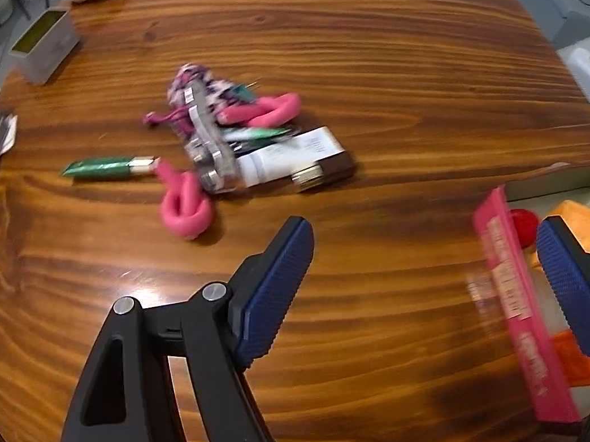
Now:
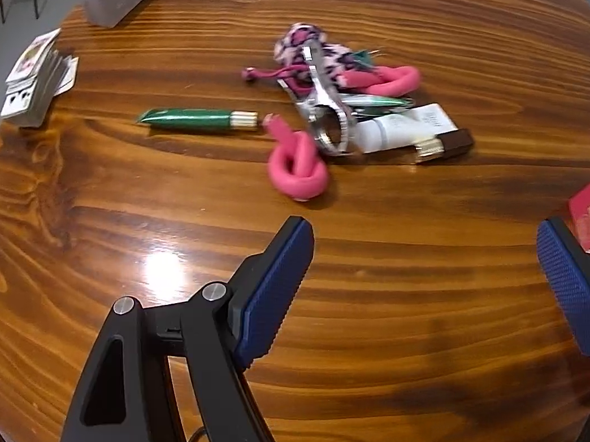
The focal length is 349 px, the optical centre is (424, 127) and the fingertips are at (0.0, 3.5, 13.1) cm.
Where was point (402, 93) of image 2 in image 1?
[283, 122]
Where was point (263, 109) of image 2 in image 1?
[158, 152]
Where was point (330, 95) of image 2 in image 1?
[210, 133]
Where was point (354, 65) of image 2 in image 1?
[235, 100]
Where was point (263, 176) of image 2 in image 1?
[159, 217]
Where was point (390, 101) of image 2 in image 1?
[271, 132]
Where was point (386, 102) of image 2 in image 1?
[266, 133]
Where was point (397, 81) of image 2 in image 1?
[276, 110]
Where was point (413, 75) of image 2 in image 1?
[293, 102]
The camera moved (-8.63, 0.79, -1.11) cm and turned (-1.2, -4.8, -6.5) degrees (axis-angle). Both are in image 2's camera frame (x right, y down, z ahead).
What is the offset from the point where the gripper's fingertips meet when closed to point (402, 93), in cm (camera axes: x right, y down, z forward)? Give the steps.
Same point in image 1: (283, 122)
Lens distortion: too large to triangulate
Depth ≈ 33.5 cm
Right of the camera = (x − centre x) × depth / focal length = (402 − 424) × 33.5 / 349 = -2.1 cm
Down from the camera = (y − centre y) × depth / focal length = (93 − 127) × 33.5 / 349 = -3.3 cm
Offset = (right, down, depth) − fingertips = (-2.1, -3.3, 33.5) − (0.0, 3.5, 13.1) = (-2.1, -6.8, 20.4) cm
Is that point where the fingertips would close? no
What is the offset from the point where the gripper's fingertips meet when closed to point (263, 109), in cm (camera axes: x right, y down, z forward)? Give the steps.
Same point in image 1: (158, 152)
Lens distortion: too large to triangulate
Depth ≈ 31.2 cm
Right of the camera ≈ -15.6 cm
Down from the camera ≈ -1.8 cm
Offset = (right, down, depth) − fingertips = (-15.6, -1.8, 31.2) − (0.0, 3.5, 13.1) = (-15.6, -5.3, 18.1) cm
Is that point where the fingertips would close? no
